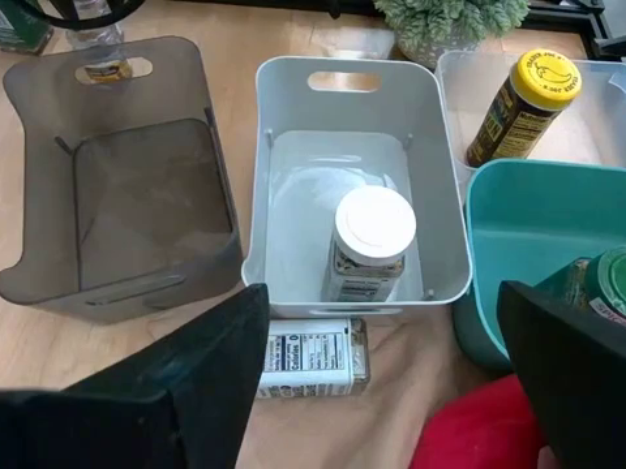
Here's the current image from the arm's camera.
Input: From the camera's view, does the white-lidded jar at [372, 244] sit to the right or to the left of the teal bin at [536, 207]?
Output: Left.
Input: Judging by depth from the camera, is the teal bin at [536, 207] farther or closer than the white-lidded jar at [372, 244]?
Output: Farther.
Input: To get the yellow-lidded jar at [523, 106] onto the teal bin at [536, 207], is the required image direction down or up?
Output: Down.
